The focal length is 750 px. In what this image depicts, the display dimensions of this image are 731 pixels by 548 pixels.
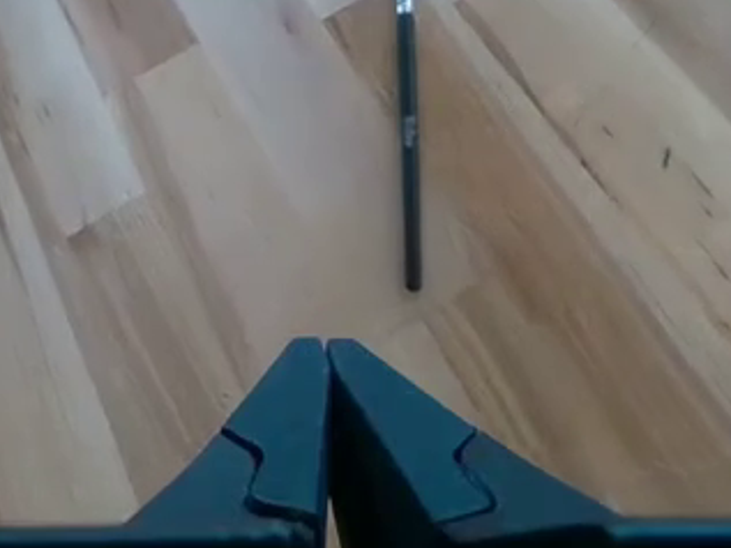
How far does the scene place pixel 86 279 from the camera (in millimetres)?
257

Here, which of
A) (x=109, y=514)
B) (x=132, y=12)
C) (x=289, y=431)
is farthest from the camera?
(x=132, y=12)

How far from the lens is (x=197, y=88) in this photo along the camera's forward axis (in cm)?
27.9

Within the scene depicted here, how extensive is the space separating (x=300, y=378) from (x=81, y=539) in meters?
0.06

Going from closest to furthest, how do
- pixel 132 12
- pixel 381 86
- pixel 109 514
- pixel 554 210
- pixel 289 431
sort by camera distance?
pixel 289 431
pixel 109 514
pixel 554 210
pixel 381 86
pixel 132 12

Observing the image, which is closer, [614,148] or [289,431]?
[289,431]

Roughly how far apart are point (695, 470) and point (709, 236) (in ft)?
0.23

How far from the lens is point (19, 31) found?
0.975 feet

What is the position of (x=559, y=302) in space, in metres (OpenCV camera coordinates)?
(0.058, 0.009, 0.242)

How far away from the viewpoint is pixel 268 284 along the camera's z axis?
25.1 centimetres

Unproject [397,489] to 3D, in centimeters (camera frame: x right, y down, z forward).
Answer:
(0.3, 2.0, 7.1)

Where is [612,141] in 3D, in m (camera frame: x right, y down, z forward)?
(0.079, -0.044, 0.258)

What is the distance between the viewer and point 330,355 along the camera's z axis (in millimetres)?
99

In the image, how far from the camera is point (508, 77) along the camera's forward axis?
26.9cm

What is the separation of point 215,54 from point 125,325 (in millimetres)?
111

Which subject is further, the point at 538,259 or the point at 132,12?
the point at 132,12

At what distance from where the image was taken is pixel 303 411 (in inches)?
3.14

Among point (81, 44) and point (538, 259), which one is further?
point (81, 44)

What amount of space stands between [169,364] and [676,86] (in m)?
0.19

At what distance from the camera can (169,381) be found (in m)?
0.24

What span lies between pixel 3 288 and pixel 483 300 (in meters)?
0.17

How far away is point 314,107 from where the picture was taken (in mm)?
272

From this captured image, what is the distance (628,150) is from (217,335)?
147 millimetres
